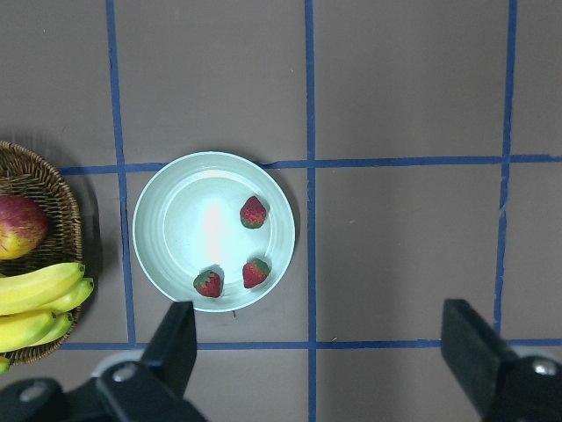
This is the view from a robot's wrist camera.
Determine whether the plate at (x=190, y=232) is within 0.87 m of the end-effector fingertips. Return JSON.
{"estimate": true}
